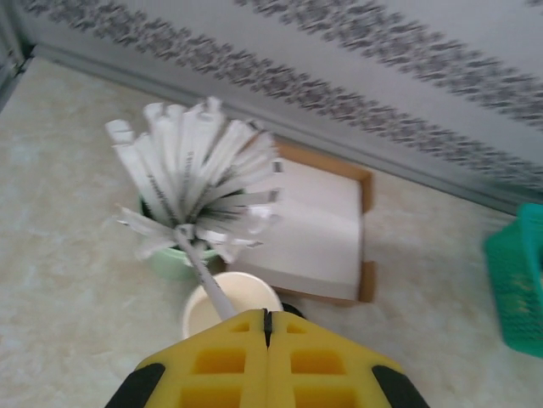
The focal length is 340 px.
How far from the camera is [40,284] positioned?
0.39m

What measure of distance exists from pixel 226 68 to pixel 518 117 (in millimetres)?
456

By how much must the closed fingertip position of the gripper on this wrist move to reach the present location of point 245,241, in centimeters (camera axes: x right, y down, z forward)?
(-1.6, -0.8, 15.9)

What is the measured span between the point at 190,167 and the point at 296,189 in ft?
0.72

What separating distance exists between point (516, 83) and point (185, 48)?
466mm

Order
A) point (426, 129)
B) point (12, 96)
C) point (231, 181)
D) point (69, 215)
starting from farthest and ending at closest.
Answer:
point (426, 129)
point (12, 96)
point (69, 215)
point (231, 181)

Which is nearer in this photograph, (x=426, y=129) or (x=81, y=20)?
(x=81, y=20)

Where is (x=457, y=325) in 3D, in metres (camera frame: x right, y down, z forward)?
(0.319, 0.197, 0.550)

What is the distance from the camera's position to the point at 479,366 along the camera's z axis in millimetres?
536

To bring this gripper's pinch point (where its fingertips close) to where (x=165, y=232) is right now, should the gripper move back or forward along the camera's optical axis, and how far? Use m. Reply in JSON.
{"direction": "forward", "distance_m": 0.197}

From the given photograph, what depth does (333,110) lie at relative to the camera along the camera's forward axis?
1.814 feet

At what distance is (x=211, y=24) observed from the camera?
17.34 inches

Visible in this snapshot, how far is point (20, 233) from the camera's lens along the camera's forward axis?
0.40 metres

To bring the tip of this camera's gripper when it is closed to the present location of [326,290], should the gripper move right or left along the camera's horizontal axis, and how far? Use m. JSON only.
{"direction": "right", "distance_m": 0.084}

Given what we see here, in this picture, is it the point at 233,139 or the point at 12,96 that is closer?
the point at 233,139

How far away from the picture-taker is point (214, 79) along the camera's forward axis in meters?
0.53

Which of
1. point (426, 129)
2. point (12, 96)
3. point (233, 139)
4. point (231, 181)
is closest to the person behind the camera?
point (233, 139)

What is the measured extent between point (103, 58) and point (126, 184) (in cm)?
22.0

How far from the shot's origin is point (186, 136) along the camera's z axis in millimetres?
298

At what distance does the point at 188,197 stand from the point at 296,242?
0.19m

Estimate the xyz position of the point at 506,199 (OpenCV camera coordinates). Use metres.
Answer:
(0.512, -0.016, 0.702)

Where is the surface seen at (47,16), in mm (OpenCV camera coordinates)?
(-307, -267, 464)

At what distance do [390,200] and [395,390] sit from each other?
0.58 m

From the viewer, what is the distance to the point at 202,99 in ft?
1.85

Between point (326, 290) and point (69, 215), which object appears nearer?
point (69, 215)

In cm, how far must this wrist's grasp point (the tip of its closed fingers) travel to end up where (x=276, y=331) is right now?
1.6

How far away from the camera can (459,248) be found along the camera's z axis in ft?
2.00
